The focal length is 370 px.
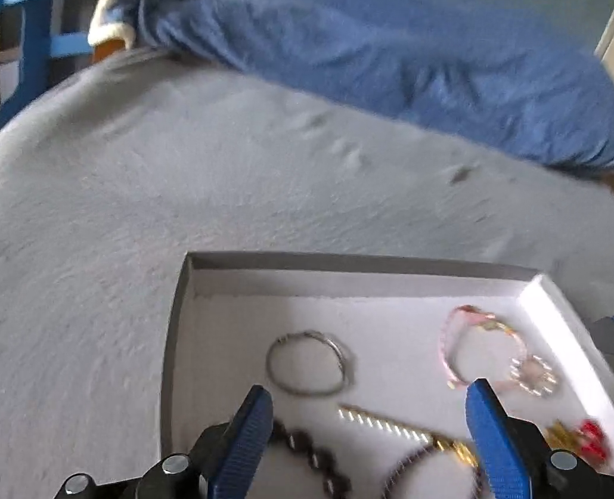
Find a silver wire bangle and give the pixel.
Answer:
(309,363)

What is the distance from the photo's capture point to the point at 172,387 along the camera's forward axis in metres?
0.16

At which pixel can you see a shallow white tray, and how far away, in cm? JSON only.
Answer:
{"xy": [568, 334], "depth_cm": 23.9}

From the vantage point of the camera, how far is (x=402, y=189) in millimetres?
414

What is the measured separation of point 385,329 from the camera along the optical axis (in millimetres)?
243

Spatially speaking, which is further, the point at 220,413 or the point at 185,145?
the point at 185,145

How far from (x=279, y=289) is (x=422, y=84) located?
0.68 m

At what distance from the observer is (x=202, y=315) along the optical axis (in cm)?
22.5

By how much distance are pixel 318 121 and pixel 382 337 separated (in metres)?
0.41

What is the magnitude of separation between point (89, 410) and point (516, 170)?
757 mm

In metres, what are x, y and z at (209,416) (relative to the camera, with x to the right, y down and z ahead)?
(-0.054, 0.085, 0.174)

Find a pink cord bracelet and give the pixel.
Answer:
[481,346]

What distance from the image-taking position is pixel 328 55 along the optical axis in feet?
2.31

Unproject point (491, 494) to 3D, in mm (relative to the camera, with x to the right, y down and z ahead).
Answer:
(100, 138, 154)

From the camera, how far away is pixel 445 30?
778mm

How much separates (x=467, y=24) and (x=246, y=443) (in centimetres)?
106.3

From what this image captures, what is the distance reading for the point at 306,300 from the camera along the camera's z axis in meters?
0.25

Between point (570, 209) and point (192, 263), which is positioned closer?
point (192, 263)

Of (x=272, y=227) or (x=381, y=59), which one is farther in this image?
(x=381, y=59)

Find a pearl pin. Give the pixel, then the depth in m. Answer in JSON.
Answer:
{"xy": [389, 426], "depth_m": 0.186}

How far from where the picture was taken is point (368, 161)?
0.46 m

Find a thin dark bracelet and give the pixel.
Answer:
(431,495)
